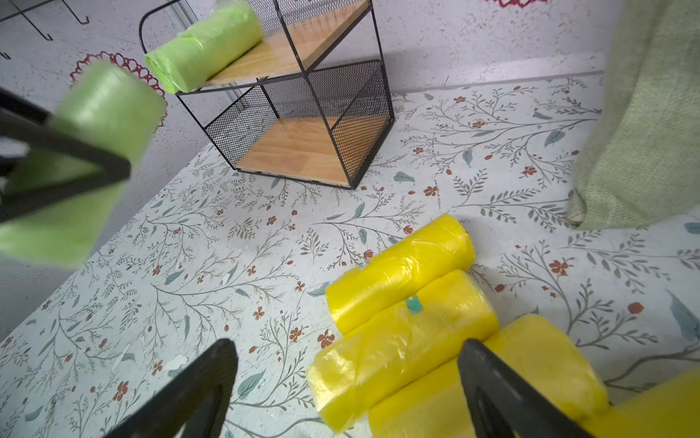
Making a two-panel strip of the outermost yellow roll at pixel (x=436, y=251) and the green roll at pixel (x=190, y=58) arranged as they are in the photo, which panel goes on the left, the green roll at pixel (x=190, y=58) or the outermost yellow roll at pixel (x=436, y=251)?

the green roll

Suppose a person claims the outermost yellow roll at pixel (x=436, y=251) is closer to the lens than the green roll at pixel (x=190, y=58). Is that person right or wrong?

right

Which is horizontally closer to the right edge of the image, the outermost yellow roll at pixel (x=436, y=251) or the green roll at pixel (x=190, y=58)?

the outermost yellow roll

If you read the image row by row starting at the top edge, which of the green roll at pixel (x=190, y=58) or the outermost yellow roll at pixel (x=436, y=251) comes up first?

the green roll

